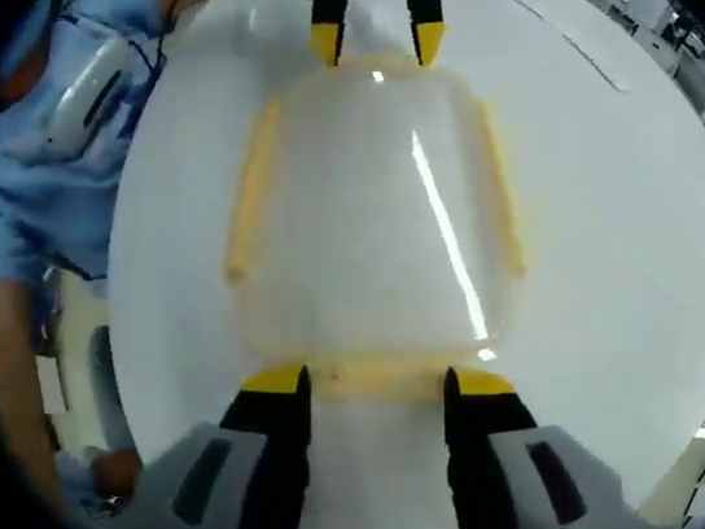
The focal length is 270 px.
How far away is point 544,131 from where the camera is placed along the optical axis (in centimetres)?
14.5

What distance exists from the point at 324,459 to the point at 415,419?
5.0cm

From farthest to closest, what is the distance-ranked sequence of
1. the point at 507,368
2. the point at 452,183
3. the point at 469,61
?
the point at 469,61 → the point at 452,183 → the point at 507,368

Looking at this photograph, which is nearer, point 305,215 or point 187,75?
point 305,215

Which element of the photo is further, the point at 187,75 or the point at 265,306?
the point at 187,75

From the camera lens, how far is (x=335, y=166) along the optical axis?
0.149m

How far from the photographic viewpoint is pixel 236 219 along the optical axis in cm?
14.6

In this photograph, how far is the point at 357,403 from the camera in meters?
0.116

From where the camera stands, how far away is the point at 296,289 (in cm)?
13.3

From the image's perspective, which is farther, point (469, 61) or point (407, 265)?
point (469, 61)

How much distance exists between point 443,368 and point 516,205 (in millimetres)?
99

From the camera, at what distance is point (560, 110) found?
5.91 inches

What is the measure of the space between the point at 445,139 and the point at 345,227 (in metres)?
0.084

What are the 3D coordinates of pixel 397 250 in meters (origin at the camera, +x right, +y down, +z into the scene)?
(0.022, -0.007, 0.133)

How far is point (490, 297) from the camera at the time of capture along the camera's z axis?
122mm

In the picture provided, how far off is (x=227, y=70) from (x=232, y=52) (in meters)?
0.041

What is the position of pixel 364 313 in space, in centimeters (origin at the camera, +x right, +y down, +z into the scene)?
(0.6, 2.3, 12.7)

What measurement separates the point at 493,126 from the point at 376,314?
0.474 feet

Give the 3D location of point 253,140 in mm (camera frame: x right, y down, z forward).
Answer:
(-68, -82, 161)

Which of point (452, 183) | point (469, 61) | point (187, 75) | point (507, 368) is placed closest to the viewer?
point (507, 368)

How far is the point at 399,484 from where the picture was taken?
10.3 centimetres

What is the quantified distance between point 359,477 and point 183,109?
302 mm

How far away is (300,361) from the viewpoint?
12.4 centimetres
